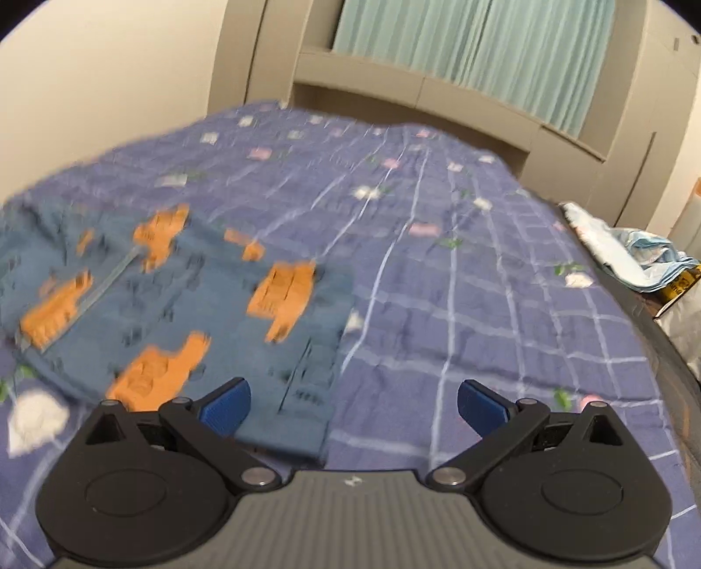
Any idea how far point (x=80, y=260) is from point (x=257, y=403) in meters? 0.21 m
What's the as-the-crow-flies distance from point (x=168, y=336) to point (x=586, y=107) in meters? 2.59 m
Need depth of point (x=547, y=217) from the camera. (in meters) 0.57 m
